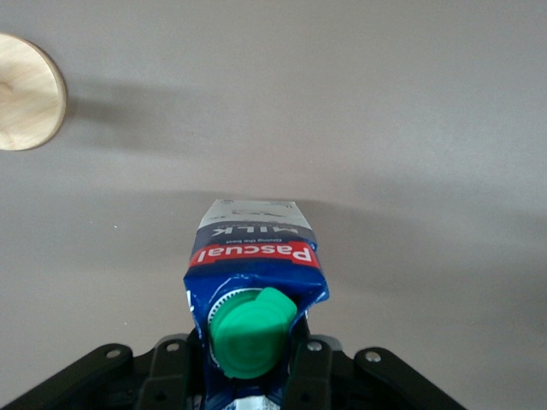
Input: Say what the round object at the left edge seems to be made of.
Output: Light-coloured wood
Input: Checking: how far is the spot at pixel (321, 207) from my camera right now? Report lengths in inches. Round it.
Output: The distance from the camera to the spot at pixel (321, 207) is 16 inches.
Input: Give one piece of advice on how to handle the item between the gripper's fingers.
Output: Grip it gently and keep it upright so that it doesn't get crushed or spill.
Input: Please determine whether the milk seen at (256, 255) is closer to the camera than the spot at pixel (228, 138). Return a boolean.
Output: True
Input: Range to the disc seen at (26, 102)? Report lengths in inches. Round it.
Output: Along the camera's viewing axis, the disc seen at (26, 102) is 14 inches out.
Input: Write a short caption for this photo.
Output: A black gripper holds a blue carton with a green cap above a plain grey surface.
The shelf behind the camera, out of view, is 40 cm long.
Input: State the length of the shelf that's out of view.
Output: 40 cm
